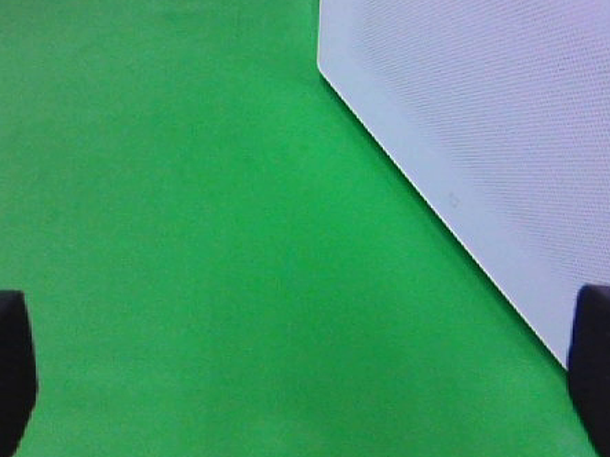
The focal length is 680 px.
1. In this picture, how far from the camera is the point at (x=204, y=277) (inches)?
16.4 in
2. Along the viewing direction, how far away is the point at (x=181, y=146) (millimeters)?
480 mm
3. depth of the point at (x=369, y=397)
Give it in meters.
0.372 m
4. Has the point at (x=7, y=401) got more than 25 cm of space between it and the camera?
no
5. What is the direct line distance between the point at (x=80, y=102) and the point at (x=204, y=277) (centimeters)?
18.9 cm
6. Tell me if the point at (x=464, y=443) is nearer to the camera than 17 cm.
no
